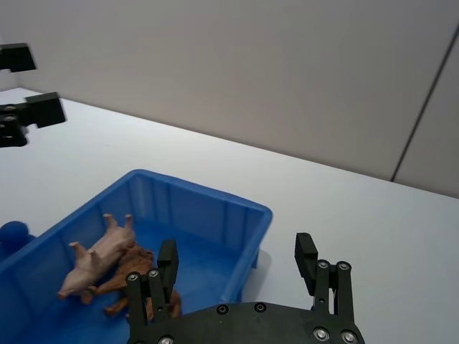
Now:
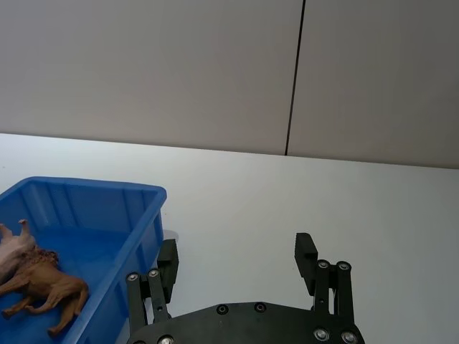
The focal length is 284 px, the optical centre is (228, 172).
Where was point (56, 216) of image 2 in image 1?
[153, 211]
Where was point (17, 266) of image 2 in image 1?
[118, 261]
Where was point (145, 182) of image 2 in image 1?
[238, 186]
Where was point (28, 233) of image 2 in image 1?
[130, 228]
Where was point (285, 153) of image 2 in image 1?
[392, 179]
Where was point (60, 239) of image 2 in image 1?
[154, 236]
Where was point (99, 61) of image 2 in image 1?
[209, 51]
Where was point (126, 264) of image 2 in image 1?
[233, 300]
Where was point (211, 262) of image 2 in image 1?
[308, 302]
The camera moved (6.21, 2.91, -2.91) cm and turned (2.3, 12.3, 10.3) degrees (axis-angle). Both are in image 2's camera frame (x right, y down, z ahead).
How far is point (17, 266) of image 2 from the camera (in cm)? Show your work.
In image 1: (118, 261)
Lens distortion: small
Without the rotation = (118, 261) rotated by (-2.3, -12.3, -10.3) degrees = (60, 311)
Parallax in y = 311 - 266 = 45 px
Pixels from centre = 311 - 172 = 139 px
Depth = (focal length * move down - pixels from centre * move ahead) / parallax = (284 * 2.91 - 139 * (-2.91)) / 45 = (826.44 - (-404.49)) / 45 = 1230.93 / 45 = 27.4 cm
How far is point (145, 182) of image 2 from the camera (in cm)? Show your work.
In image 1: (238, 186)
Lens distortion: small
Without the rotation = (238, 186) rotated by (-2.3, -12.3, -10.3) degrees = (180, 201)
Parallax in x = 180 - 145 = 35 px
Pixels from centre = 180 - 228 = -48 px
Depth = (focal length * move right - pixels from centre * move ahead) / parallax = (284 * 6.21 - (-48) * (-2.91)) / 35 = (1763.64 - 139.68) / 35 = 1623.96 / 35 = 46.4 cm
